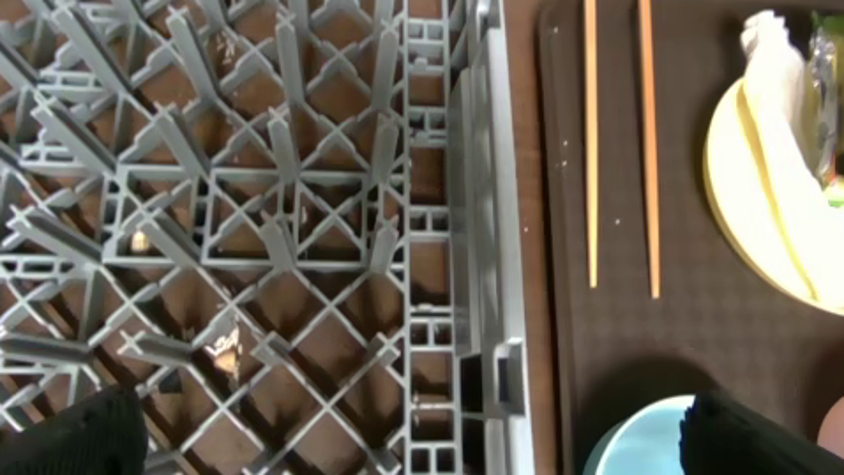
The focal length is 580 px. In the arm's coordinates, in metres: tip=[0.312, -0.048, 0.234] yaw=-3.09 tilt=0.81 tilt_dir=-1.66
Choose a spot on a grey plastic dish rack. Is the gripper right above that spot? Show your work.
Grey plastic dish rack: pixel (200, 161)
Where the gripper would land: (352, 416)
Gap right in the picture: about -0.091 m
Gap up in the picture: about 0.134 m
Picture right, in the arm's axes = (cos(yaw), sin(yaw)) = (cos(-3.09), sin(-3.09)) = (-0.999, -0.052)
Picture up, in the arm's axes = (-sin(yaw), cos(yaw)) = (0.052, -0.999)
Move = gap right * picture right + gap up * picture up = -0.091 * (-0.999, -0.052) + 0.134 * (0.052, -0.999) = (0.098, -0.129) m
New position = tip + move = (0.312, -0.048) + (0.098, -0.129) = (0.410, -0.177) m
Length of the move = sqrt(0.098^2 + (-0.129)^2) = 0.162 m
Lined up (within 0.02 m)? 0.162 >= 0.02, so no
